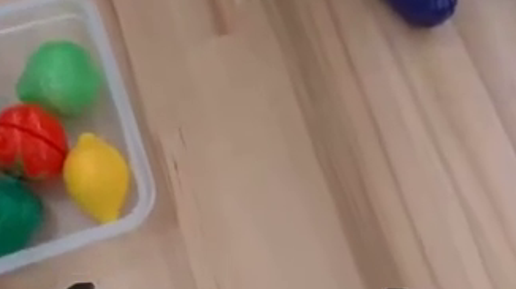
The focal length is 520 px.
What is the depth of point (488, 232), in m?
0.37
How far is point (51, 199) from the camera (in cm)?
37.1
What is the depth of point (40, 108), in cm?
33.6
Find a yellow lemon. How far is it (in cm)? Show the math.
Location: (98, 176)
Opposite edges: (67, 159), (126, 196)
Apparent size = √((126 − 67)² + (196 − 159)²) = 70 px
Real size ≈ 4.5 cm
Distance from the camera = focal length × real size ÷ apparent size = 520 × 4.5 ÷ 70 = 33.4 cm
